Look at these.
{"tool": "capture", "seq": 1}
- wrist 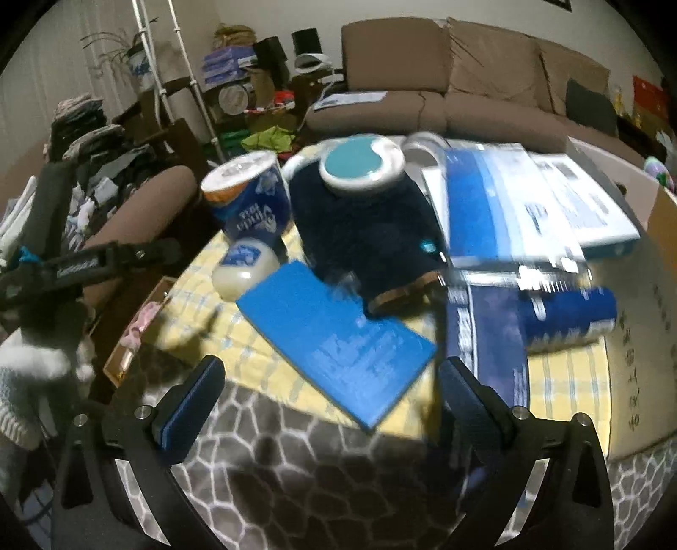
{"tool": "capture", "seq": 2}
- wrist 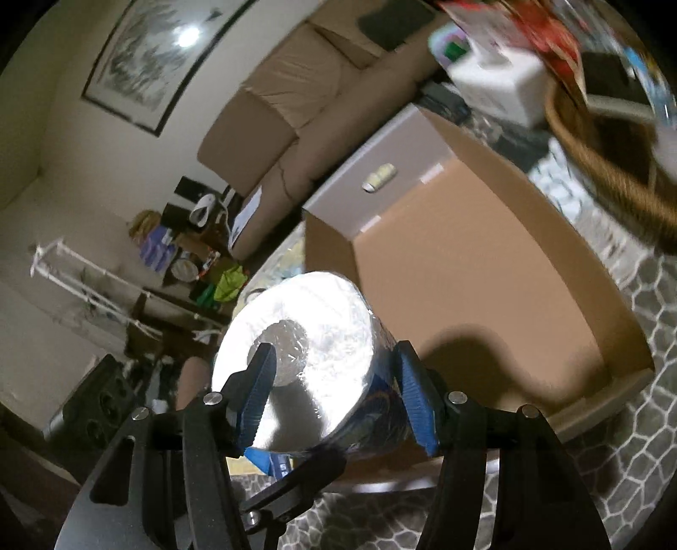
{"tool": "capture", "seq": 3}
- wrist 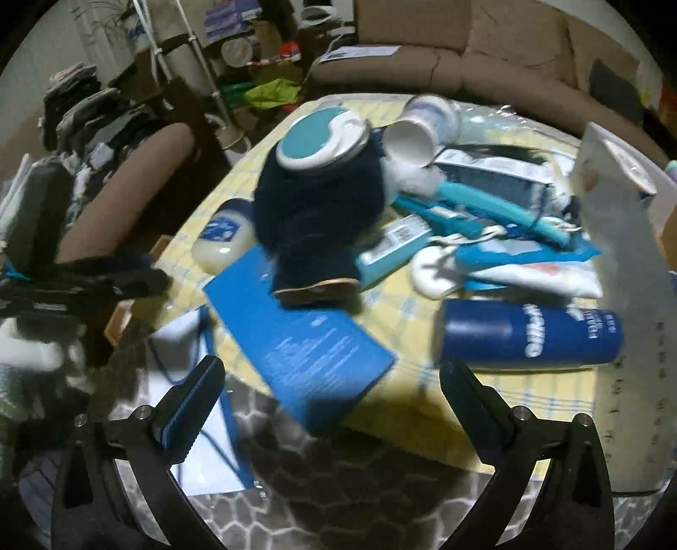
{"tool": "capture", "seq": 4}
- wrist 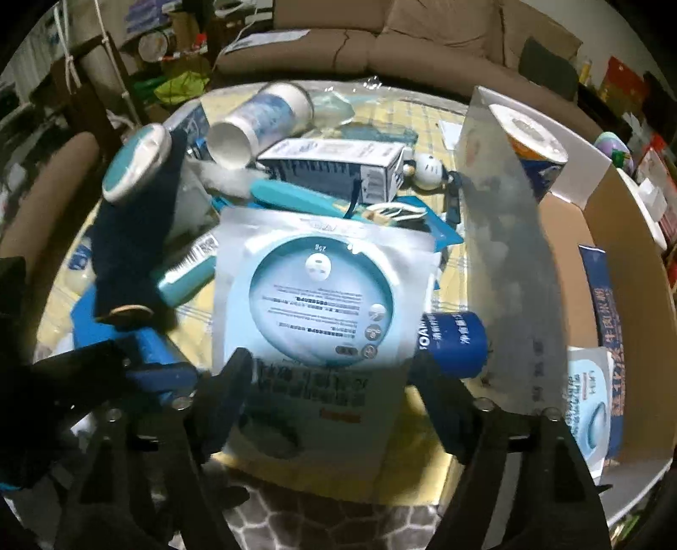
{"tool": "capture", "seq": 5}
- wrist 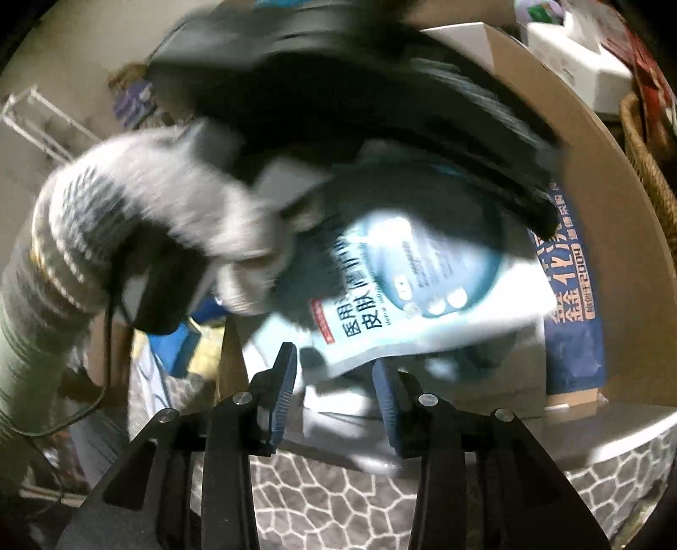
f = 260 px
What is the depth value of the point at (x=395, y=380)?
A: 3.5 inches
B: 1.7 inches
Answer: A: 3.5 inches
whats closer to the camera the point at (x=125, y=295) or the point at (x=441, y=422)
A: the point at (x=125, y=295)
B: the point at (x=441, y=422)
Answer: B: the point at (x=441, y=422)
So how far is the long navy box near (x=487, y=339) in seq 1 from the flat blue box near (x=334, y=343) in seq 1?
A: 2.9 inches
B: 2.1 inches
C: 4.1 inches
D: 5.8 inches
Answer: C: 4.1 inches
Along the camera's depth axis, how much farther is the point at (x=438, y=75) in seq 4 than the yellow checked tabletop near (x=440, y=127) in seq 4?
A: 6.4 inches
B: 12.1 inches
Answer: B: 12.1 inches
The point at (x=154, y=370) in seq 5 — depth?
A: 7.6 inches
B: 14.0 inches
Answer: B: 14.0 inches
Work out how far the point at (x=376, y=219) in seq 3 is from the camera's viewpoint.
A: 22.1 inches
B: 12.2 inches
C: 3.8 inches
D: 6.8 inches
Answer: D: 6.8 inches
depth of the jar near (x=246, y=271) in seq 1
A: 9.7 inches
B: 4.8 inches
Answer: A: 9.7 inches
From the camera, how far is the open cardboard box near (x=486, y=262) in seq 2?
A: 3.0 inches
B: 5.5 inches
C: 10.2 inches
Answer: C: 10.2 inches
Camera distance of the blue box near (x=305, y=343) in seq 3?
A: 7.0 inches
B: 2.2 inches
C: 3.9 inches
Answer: A: 7.0 inches
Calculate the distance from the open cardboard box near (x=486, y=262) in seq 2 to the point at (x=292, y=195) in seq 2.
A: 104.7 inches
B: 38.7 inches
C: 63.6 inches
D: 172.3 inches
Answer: B: 38.7 inches
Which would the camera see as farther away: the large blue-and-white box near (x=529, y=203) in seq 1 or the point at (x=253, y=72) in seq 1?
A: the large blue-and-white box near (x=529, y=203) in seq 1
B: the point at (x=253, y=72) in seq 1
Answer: B: the point at (x=253, y=72) in seq 1
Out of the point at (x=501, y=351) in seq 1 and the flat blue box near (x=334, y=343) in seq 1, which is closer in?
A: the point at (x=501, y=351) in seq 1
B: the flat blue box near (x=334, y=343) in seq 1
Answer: A: the point at (x=501, y=351) in seq 1
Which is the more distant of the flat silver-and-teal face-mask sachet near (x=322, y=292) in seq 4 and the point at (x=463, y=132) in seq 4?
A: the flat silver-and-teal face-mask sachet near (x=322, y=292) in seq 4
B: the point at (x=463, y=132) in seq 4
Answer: B: the point at (x=463, y=132) in seq 4
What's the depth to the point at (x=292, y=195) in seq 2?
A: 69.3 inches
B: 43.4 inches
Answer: B: 43.4 inches
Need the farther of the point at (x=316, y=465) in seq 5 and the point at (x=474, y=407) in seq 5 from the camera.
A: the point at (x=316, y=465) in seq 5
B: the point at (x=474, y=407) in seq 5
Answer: A: the point at (x=316, y=465) in seq 5
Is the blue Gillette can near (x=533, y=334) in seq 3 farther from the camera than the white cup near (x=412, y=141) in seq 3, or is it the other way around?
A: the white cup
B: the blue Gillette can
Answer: A: the white cup
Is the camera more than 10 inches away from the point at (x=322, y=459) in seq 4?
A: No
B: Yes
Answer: A: No
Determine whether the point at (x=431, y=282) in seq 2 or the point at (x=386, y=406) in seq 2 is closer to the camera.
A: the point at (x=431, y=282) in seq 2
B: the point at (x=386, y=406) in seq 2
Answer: B: the point at (x=386, y=406) in seq 2
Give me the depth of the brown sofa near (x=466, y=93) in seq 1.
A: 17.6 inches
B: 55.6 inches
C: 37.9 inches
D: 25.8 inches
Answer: C: 37.9 inches
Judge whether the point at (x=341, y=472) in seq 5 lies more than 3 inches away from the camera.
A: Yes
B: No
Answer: A: Yes
